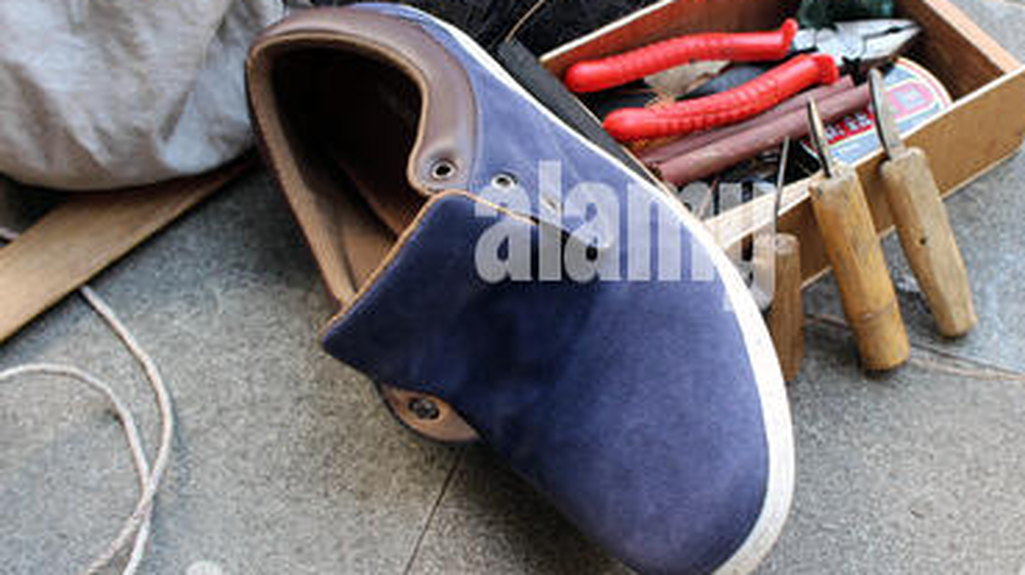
<question>Length of the blue suede shoe (longest side)?
A: 11.0 cm B: 31.8 cm C: 18.7 cm</question>
<answer>B: 31.8 cm</answer>
<question>Compare the real-world size of the red plastic grip near (679, 56) and the wire cutter. Which is larger?
A: the wire cutter B: the red plastic grip</question>
<answer>A: the wire cutter</answer>
<question>How long is the wooden handled awl near (923, 223) please?
A: 22.9 cm B: 13.4 cm C: 7.9 cm</question>
<answer>B: 13.4 cm</answer>
<question>Which sits in front relative to the camera, the blue suede shoe or the wire cutter?
A: the wire cutter B: the blue suede shoe</question>
<answer>B: the blue suede shoe</answer>
<question>Ignore everything else; how wide is the wooden handled awl near (923, 223)?
A: 2.5 cm B: 1.2 cm</question>
<answer>A: 2.5 cm</answer>
